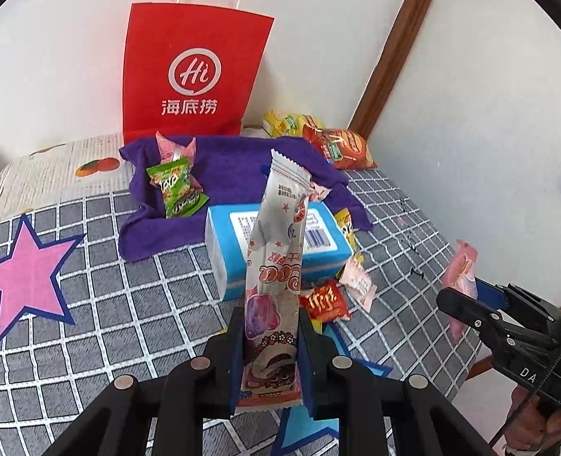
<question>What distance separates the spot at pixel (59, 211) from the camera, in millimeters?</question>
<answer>247 mm</answer>
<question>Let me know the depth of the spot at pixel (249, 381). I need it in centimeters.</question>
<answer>9.6 cm</answer>
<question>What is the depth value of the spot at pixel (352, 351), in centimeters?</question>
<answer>25.7 cm</answer>
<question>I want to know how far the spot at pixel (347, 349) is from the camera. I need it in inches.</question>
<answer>10.1 in</answer>
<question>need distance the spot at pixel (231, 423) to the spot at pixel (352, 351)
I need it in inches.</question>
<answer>6.2 in</answer>
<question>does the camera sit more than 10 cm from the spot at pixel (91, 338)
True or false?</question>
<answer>true</answer>
